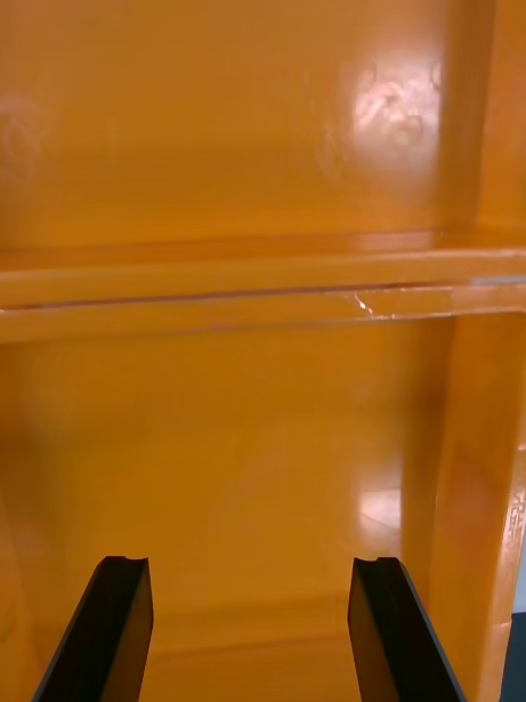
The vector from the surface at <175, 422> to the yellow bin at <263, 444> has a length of 6cm.
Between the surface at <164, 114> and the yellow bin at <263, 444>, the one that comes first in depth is the surface at <164, 114>.
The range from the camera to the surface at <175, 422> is 29cm.
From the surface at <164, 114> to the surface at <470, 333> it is 22cm.
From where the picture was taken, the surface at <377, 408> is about 31cm away.
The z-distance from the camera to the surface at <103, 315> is 20cm.
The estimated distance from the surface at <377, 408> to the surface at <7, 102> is 28cm.
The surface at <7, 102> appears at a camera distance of 23cm.
